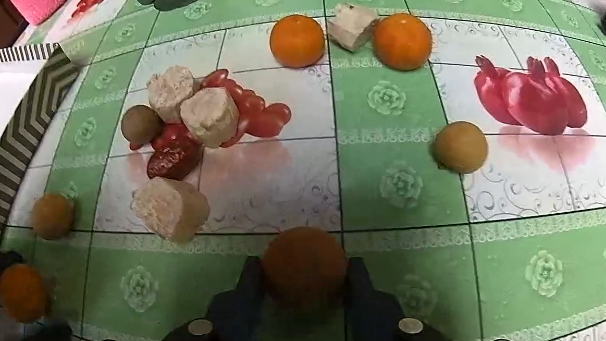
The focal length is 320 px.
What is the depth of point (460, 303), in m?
0.116
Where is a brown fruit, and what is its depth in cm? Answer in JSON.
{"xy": [304, 263], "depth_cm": 10.7}
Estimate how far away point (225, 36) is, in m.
0.196
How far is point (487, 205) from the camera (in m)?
0.132
